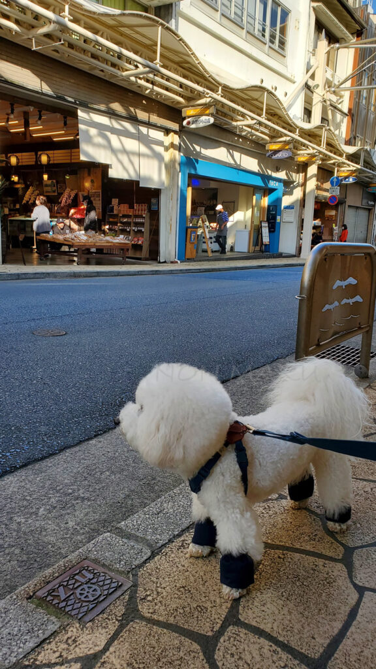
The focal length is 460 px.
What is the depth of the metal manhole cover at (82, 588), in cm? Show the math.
Opposite edges: (34, 597), (131, 583)
Physical size ≈ 37.9 cm
Size in the image = √((131 - 34)² + (597 - 583)²) = 98 px
Depth = focal length × physical size / size in the image = 460 × 37.9 / 98 = 177.9 cm
